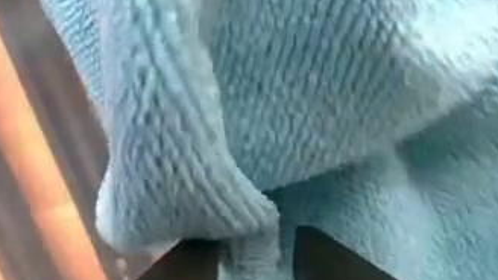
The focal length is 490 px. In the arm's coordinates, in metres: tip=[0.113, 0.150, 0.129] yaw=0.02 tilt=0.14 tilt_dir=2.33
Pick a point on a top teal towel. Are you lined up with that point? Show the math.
Top teal towel: pixel (181, 198)
Going straight down, the gripper lands at: (261, 251)
Gap right in the image ~ -0.016 m
Gap up in the image ~ 0.016 m
Image right, in the arm's axes = (cos(yaw), sin(yaw)) = (cos(0.02), sin(0.02)) = (1.000, 0.020)
Image up, in the arm's axes = (-sin(yaw), cos(yaw)) = (-0.020, 1.000)
Move = gap right * image right + gap up * image up = -0.016 * (1.000, 0.020) + 0.016 * (-0.020, 1.000) = (-0.016, 0.016) m
Goal = tip + move = (0.113, 0.150) + (-0.016, 0.016) = (0.097, 0.166) m
Length of the move = sqrt((-0.016)**2 + 0.016**2) = 0.023 m
Lined up (within 0.02 m)? 0.023 >= 0.02, so no
